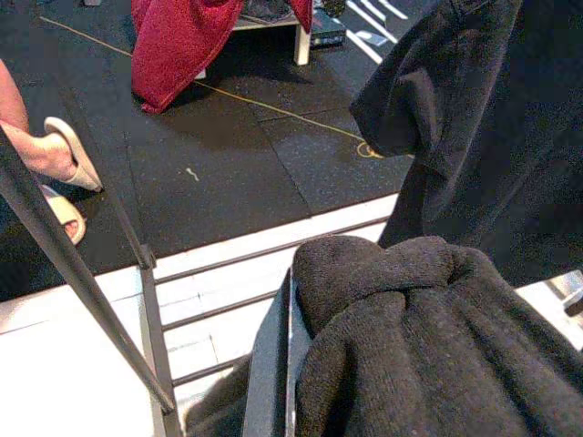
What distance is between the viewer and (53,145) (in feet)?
2.802

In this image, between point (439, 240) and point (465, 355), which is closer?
point (465, 355)

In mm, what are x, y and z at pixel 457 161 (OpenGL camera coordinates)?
(190, 66, -430)

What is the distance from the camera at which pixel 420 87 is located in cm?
40.5

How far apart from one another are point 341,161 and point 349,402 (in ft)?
3.838

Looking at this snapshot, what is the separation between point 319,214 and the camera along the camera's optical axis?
1068 mm

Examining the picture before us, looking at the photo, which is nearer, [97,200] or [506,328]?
[506,328]

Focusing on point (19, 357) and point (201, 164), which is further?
point (201, 164)

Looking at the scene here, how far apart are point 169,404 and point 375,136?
1.763 ft

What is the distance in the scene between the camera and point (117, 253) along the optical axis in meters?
0.921

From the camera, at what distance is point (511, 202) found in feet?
1.451

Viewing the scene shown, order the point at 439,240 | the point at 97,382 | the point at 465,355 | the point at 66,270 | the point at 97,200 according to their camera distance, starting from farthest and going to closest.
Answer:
the point at 97,200 > the point at 97,382 > the point at 66,270 > the point at 439,240 > the point at 465,355

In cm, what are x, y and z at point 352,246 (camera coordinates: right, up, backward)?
(1.5, -0.7, -9.4)

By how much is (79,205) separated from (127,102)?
18.41 inches

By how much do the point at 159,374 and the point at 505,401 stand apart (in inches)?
27.94

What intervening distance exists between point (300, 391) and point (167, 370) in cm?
69.9

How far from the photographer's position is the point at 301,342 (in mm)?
77

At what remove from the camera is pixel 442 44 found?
0.377 meters

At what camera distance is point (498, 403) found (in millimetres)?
62

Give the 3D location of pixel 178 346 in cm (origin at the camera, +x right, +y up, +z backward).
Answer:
(-25.6, -28.4, -81.2)

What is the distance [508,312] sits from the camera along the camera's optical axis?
0.259ft

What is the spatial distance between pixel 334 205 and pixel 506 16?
0.766 m

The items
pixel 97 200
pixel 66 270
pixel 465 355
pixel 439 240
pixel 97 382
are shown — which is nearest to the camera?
pixel 465 355
